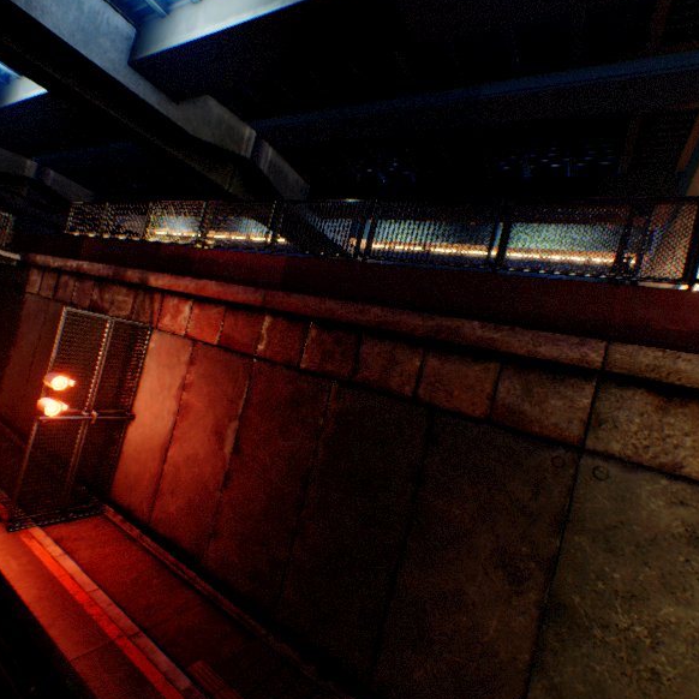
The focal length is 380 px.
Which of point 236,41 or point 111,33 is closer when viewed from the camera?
point 236,41

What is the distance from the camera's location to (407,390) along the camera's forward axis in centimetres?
644

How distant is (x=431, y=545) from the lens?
5.96 m

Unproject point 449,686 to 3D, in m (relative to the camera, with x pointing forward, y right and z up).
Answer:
(5.55, 1.43, -4.83)

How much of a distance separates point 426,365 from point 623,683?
4541mm

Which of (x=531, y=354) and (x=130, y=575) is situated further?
(x=130, y=575)

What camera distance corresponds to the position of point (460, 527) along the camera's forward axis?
19.0 ft

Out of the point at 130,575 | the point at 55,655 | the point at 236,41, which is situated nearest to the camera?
the point at 55,655

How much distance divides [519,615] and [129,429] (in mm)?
9492

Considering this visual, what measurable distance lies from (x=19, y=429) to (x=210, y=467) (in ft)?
31.0

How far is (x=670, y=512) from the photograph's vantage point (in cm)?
470

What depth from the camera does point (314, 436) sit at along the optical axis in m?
7.25

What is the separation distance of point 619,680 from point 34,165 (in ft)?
149

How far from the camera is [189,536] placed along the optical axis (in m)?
8.39

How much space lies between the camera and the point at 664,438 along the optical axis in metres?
4.80

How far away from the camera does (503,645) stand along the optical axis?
5313mm

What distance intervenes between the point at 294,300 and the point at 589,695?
23.6 feet

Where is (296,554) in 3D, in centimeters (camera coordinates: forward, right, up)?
(705, -99, -377)

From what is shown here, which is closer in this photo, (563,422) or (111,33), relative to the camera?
(563,422)

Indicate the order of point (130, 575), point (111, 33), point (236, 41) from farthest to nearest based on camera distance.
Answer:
point (111, 33)
point (236, 41)
point (130, 575)

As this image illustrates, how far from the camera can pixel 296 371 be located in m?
7.64

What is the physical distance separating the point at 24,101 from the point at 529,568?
2757cm

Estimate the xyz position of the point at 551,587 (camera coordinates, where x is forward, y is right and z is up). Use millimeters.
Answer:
(5153, 2665, -3149)
